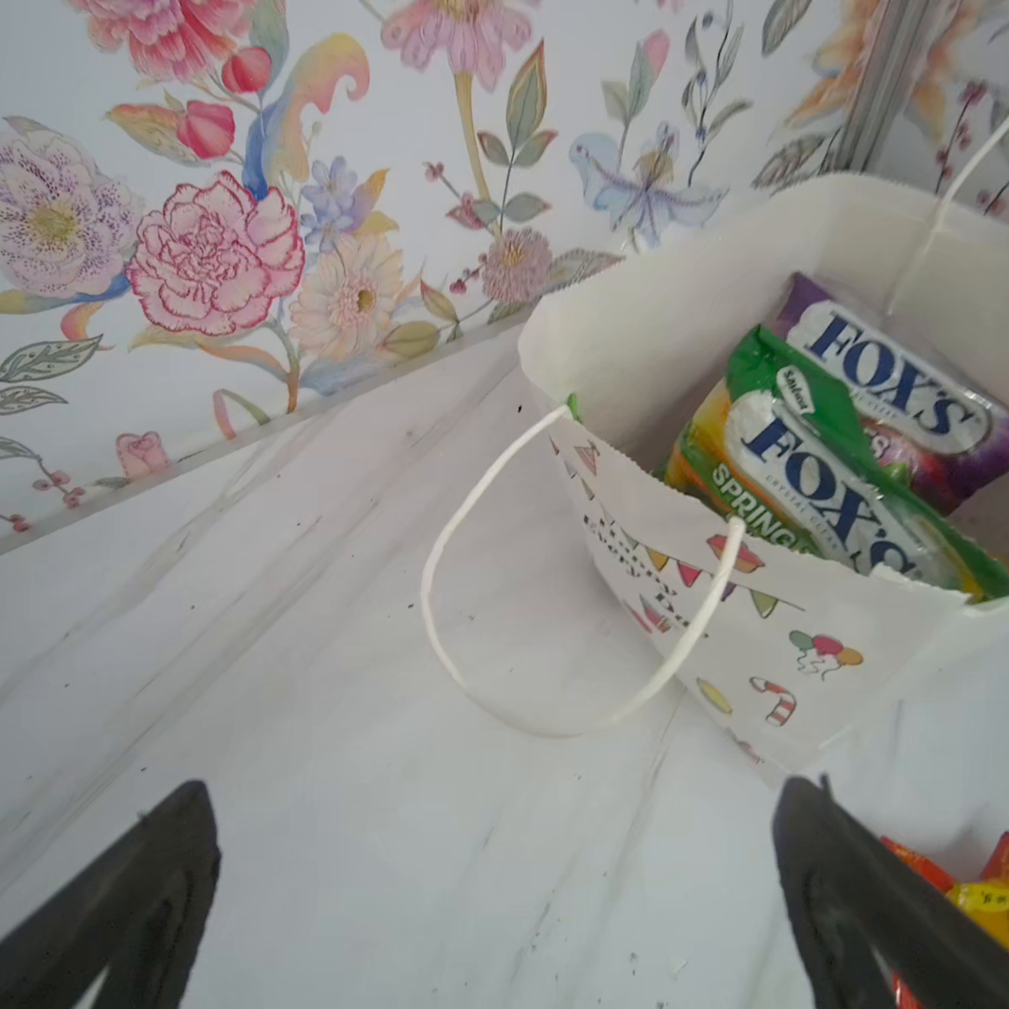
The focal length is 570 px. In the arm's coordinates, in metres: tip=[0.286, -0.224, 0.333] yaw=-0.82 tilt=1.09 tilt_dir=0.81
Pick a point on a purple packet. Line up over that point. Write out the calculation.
Purple packet: at (945, 439)
Where the gripper would land: (557, 894)
Offset right in the picture ≈ 0.186 m
Offset up in the picture ≈ 0.148 m
Picture right, in the arm's axes = (cos(yaw), sin(yaw)) = (cos(-0.82), sin(-0.82)) = (0.682, -0.731)
Picture up, in the arm's axes = (-sin(yaw), cos(yaw)) = (0.731, 0.682)
Move = offset right × picture right + offset up × picture up = 0.186 × (0.682, -0.731) + 0.148 × (0.731, 0.682) = (0.235, -0.035) m
Target = tip + move = (0.286, -0.224) + (0.235, -0.035) = (0.521, -0.259) m
Distance to move = √(0.235² + (-0.035)²) = 0.238 m
Lined up before the move (within 0.02 m)? 0.238 ≥ 0.02, so no
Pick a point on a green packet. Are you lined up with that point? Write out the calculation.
Green packet: at (771, 453)
Where the gripper would land: (557, 894)
Offset right in the picture ≈ 0.103 m
Offset up in the picture ≈ 0.132 m
Picture right, in the arm's axes = (cos(yaw), sin(yaw)) = (cos(-0.82), sin(-0.82)) = (0.682, -0.731)
Picture up, in the arm's axes = (-sin(yaw), cos(yaw)) = (0.731, 0.682)
Move = offset right × picture right + offset up × picture up = 0.103 × (0.682, -0.731) + 0.132 × (0.731, 0.682) = (0.167, 0.015) m
Target = tip + move = (0.286, -0.224) + (0.167, 0.015) = (0.453, -0.209) m
Distance to move = √(0.167² + 0.015²) = 0.168 m
Lined up (within 0.02 m)? 0.168 ≥ 0.02, so no
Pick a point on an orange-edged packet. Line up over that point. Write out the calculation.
Orange-edged packet: at (1006, 901)
Where the gripper would land: (557, 894)
Offset right in the picture ≈ 0.235 m
Offset up in the picture ≈ -0.006 m
Picture right, in the arm's axes = (cos(yaw), sin(yaw)) = (cos(-0.82), sin(-0.82)) = (0.682, -0.731)
Picture up, in the arm's axes = (-sin(yaw), cos(yaw)) = (0.731, 0.682)
Move = offset right × picture right + offset up × picture up = 0.235 × (0.682, -0.731) + (-0.006) × (0.731, 0.682) = (0.156, -0.176) m
Target = tip + move = (0.286, -0.224) + (0.156, -0.176) = (0.442, -0.400) m
Distance to move = √(0.156² + (-0.176)²) = 0.235 m
Lined up before the move (within 0.02 m)? 0.235 ≥ 0.02, so no
